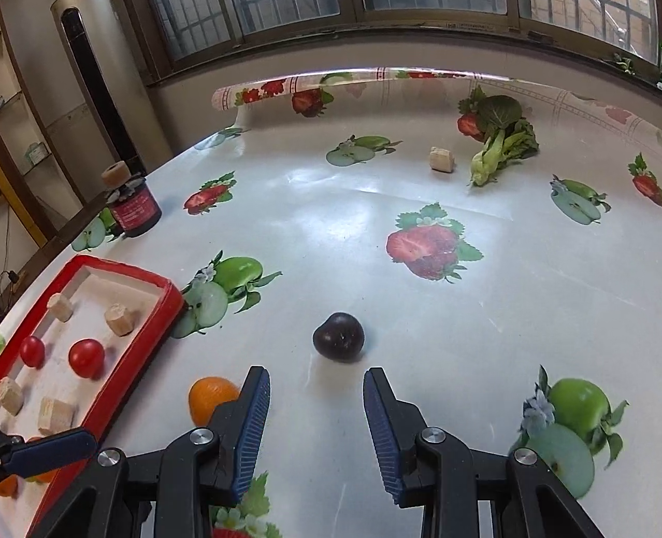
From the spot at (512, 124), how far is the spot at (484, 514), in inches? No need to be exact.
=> Approx. 15 in.
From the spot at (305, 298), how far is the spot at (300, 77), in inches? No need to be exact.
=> Approx. 13 in.
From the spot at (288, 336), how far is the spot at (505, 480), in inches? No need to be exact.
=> Approx. 6 in.
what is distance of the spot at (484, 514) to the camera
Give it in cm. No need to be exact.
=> Approx. 11 cm.
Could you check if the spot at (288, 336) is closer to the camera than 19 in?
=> Yes.
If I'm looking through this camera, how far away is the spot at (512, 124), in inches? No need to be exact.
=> Approx. 12 in.
